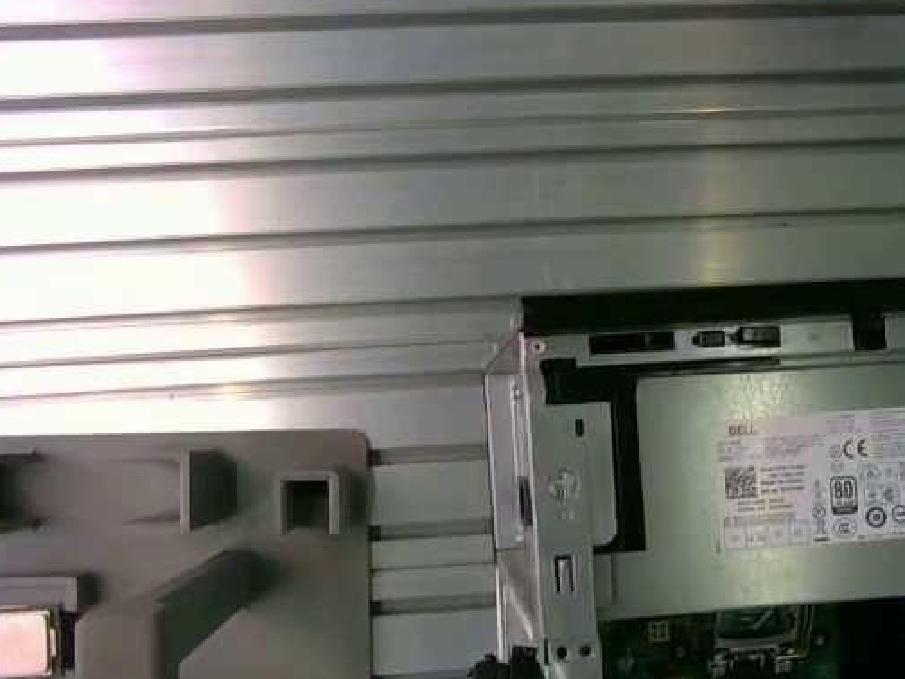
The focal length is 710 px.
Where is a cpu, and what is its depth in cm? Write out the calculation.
Position in the image: (24, 642)
Opposite edges: (21, 609), (21, 678)
Apparent size = 678 − 609 = 69 px
Actual size ≈ 3.4 cm
Distance from the camera = focal length × actual size / apparent size = 710 × 3.4 / 69 = 35.0 cm
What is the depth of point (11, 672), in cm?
34.8
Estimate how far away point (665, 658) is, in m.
0.365
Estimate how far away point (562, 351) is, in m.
0.216
